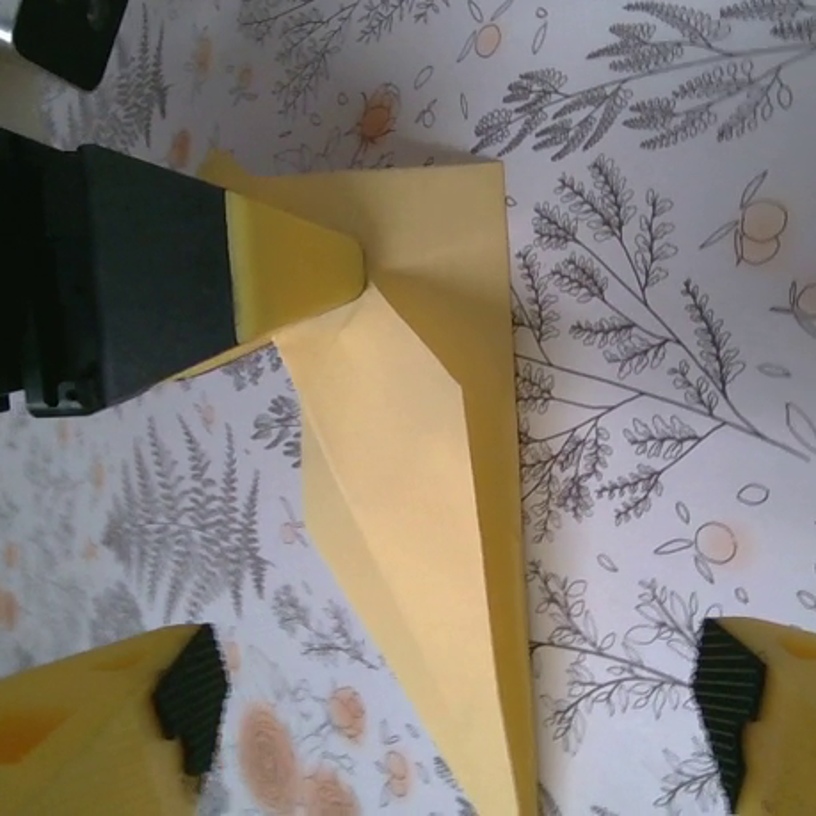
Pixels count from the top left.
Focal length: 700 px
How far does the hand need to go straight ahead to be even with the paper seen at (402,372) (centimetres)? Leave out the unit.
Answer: 10.2
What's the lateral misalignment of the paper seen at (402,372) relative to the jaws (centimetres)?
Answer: left 1.4
